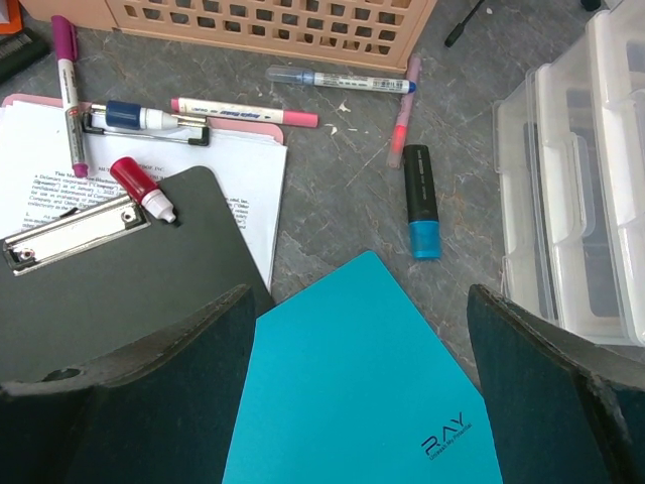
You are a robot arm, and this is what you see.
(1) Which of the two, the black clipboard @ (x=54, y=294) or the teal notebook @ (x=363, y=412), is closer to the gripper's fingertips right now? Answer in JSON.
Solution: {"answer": "teal notebook"}
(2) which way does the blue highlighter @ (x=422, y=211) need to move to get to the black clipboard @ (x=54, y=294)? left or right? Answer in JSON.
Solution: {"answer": "left"}
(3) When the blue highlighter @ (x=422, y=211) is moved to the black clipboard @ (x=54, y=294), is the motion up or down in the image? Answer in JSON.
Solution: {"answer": "down"}
